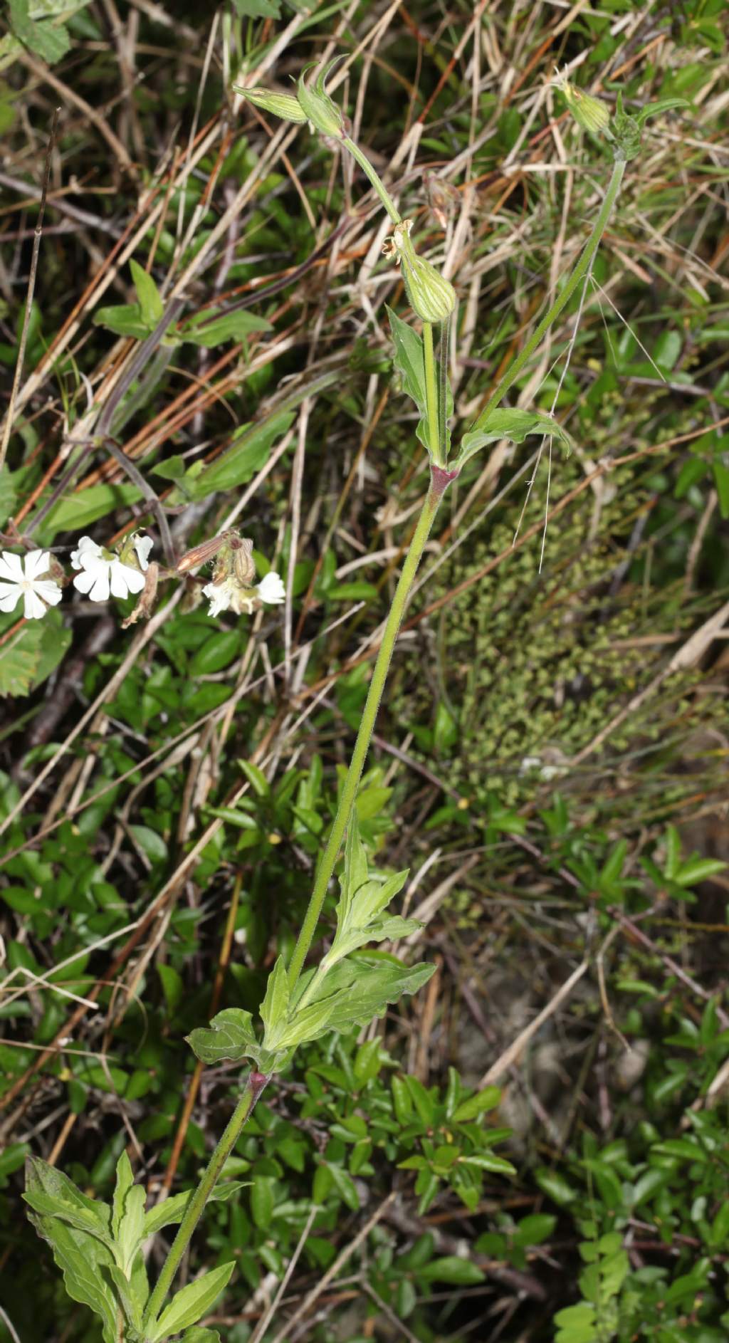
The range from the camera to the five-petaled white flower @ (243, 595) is 52.6 cm.
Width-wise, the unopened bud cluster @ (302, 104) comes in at 1.5 cm.
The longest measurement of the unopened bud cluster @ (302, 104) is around 2.9 cm.
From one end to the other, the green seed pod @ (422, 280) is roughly 2.7 cm.
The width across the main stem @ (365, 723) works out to 0.3 cm.
